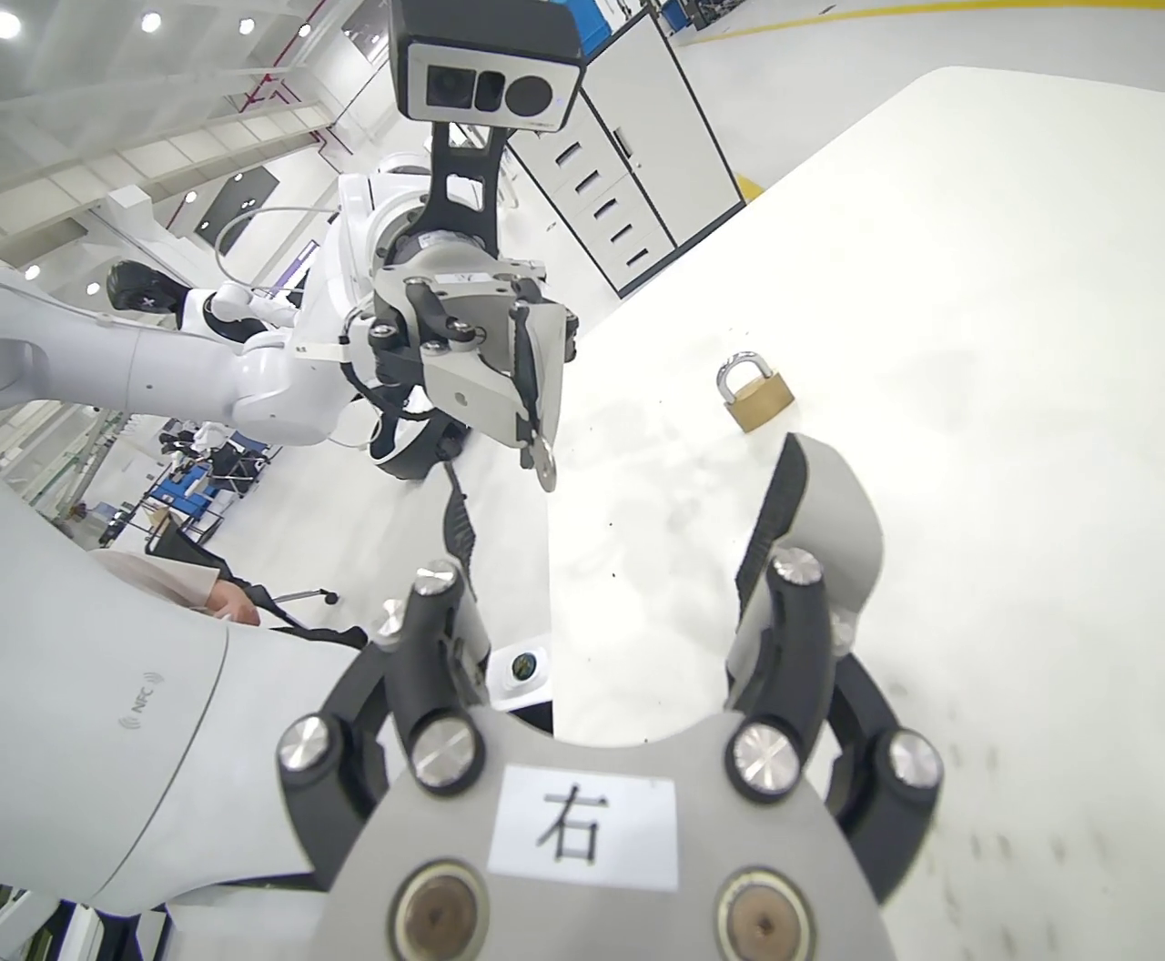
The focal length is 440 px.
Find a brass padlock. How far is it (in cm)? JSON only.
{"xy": [755, 397], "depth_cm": 31.1}
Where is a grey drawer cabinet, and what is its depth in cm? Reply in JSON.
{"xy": [637, 192], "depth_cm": 198.7}
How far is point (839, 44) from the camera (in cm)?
253.6
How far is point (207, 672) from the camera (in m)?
0.305
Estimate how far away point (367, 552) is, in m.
2.492
